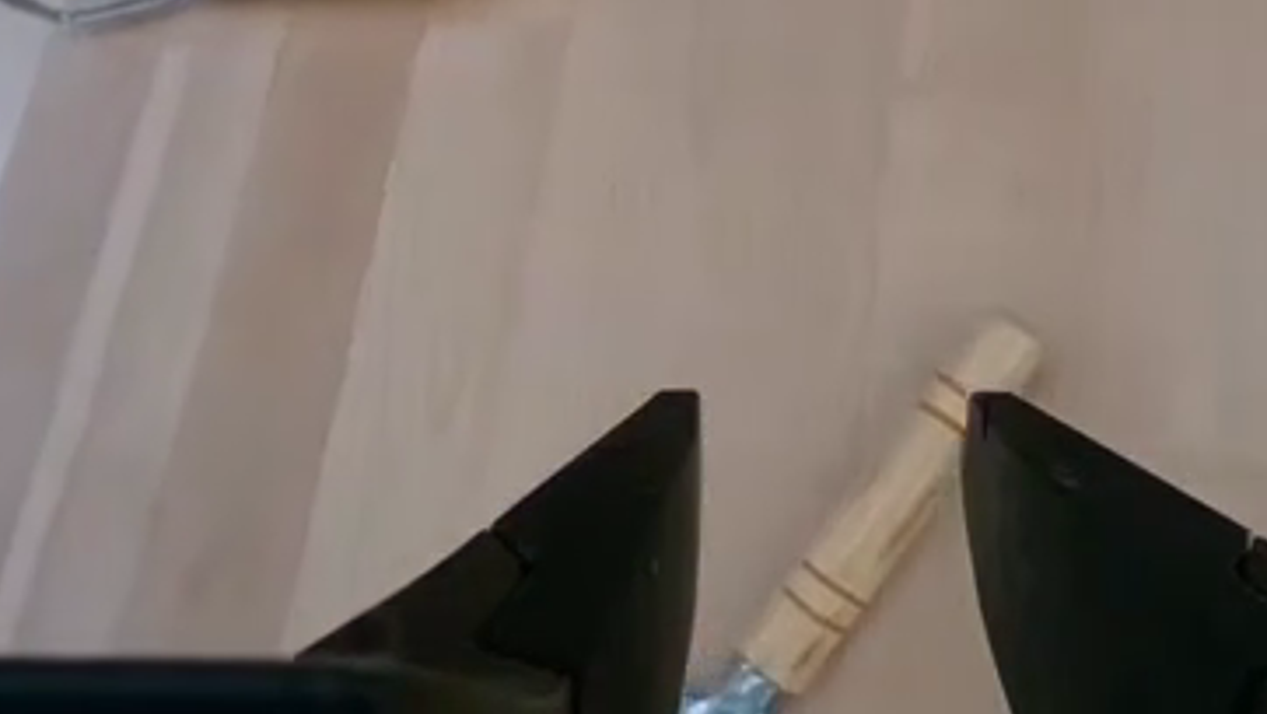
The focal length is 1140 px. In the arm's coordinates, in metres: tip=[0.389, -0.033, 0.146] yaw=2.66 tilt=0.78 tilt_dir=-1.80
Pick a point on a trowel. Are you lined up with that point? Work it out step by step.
Trowel: pixel (859, 582)
Spot straight below the gripper: (946, 595)
Gap right in the picture ≈ -0.018 m
Gap up in the picture ≈ 0.003 m
Picture right, in the arm's axes = (cos(yaw), sin(yaw)) = (cos(2.66), sin(2.66)) = (-0.886, 0.463)
Picture up, in the arm's axes = (-sin(yaw), cos(yaw)) = (-0.463, -0.886)
Move = gap right * picture right + gap up * picture up = -0.018 * (-0.886, 0.463) + 0.003 * (-0.463, -0.886) = (0.015, -0.011) m
Target = tip + move = (0.389, -0.033) + (0.015, -0.011) = (0.404, -0.044) m
Length of the move = sqrt(0.015^2 + (-0.011)^2) = 0.019 m
Lined up (within 0.02 m)? 0.019 < 0.02, so yes
